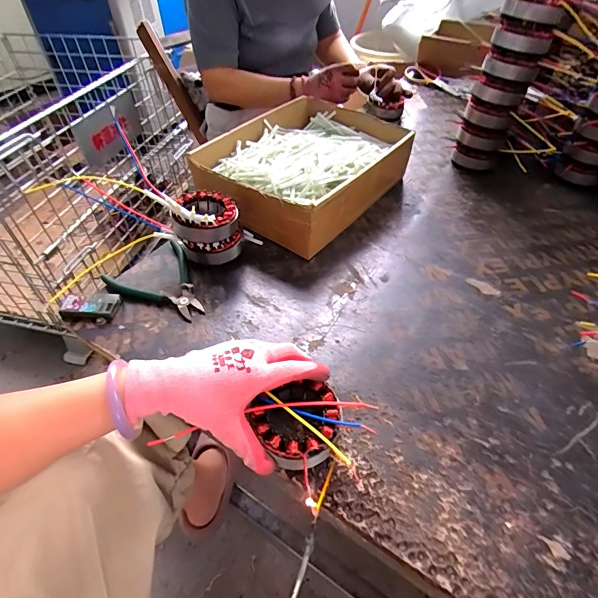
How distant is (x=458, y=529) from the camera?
33.1cm

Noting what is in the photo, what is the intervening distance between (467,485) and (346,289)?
266 mm

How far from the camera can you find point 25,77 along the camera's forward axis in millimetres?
1551

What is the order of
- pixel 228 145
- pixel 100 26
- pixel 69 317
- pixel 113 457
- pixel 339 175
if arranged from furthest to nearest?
pixel 100 26, pixel 228 145, pixel 339 175, pixel 69 317, pixel 113 457

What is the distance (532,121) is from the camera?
713mm

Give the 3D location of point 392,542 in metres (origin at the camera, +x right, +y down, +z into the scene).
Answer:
(0.078, 0.203, 0.325)

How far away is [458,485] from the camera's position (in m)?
0.357

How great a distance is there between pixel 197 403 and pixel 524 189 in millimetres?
689

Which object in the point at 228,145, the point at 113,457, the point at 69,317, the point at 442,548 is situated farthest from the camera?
the point at 228,145

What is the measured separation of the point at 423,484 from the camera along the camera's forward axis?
0.357 metres

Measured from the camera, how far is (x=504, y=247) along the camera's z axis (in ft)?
1.943

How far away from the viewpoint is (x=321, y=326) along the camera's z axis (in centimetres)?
48.2

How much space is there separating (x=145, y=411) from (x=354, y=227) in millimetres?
419

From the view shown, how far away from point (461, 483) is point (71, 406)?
1.143 ft

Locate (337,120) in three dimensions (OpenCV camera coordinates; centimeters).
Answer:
(7.4, -33.9, 73.7)

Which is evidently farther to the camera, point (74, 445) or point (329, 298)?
point (329, 298)

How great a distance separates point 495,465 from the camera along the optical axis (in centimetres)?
36.9

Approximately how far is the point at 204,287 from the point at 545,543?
0.447 meters

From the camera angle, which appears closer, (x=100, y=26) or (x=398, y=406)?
(x=398, y=406)

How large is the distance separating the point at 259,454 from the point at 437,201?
20.88 inches

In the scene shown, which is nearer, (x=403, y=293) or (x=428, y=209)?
(x=403, y=293)

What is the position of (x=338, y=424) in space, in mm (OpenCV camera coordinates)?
(36, 115, 356)

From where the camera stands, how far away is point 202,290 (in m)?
0.522
